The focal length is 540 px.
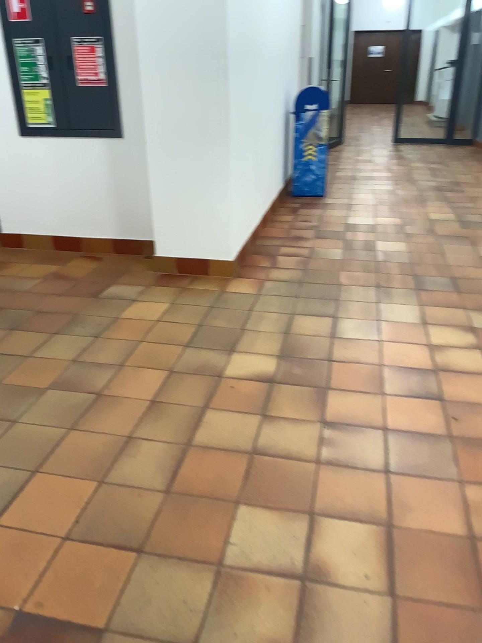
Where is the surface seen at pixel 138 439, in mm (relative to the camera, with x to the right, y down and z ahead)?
(-401, 492, 2105)

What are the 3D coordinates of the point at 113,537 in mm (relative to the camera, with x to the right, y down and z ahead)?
(-396, 695, 1668)

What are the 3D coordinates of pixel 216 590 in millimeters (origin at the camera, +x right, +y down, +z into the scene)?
(-67, 771, 1497)

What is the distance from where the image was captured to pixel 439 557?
5.22 ft

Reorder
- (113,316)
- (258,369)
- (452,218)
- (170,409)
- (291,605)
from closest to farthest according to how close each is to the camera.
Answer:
1. (291,605)
2. (170,409)
3. (258,369)
4. (113,316)
5. (452,218)

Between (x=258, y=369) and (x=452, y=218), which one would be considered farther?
(x=452, y=218)

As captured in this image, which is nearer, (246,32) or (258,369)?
(258,369)

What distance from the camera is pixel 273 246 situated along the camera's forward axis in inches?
168

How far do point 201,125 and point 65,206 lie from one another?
141cm

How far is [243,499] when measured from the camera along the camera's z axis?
1812 millimetres

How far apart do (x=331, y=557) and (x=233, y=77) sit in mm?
2694

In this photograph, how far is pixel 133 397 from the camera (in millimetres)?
2375

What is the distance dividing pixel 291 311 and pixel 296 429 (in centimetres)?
111

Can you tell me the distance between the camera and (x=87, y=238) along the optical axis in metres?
4.18

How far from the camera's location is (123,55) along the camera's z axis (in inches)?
140

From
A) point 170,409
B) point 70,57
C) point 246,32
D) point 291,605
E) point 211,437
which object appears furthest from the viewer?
point 70,57

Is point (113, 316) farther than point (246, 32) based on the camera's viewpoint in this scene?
No

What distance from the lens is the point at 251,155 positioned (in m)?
3.78

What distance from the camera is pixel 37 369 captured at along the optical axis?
8.53 ft

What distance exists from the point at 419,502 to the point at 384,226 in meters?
3.37

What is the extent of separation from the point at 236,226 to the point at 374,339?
130cm

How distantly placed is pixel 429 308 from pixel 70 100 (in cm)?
278

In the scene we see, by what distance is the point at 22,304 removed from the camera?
334 cm
